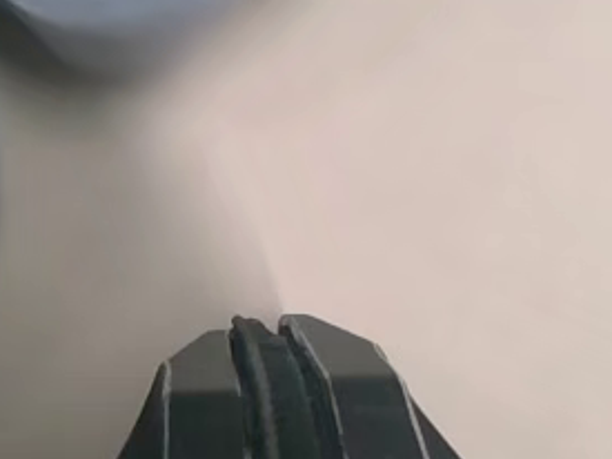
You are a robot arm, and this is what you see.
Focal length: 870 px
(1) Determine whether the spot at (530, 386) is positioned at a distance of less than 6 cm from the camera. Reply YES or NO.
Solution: NO
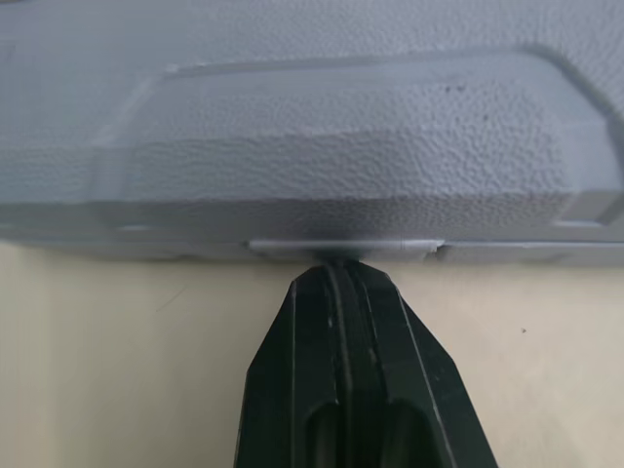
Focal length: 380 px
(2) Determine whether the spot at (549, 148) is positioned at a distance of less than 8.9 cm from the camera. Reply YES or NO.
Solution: YES
